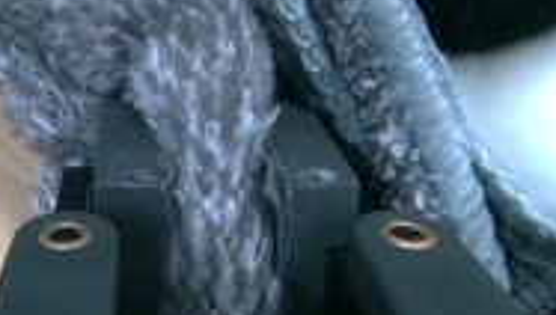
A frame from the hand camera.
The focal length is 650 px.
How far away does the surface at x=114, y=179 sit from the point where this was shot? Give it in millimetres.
76 mm
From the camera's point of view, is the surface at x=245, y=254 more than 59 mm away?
yes
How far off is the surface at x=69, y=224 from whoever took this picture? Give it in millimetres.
71 mm
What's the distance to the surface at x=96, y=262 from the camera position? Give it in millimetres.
66 mm
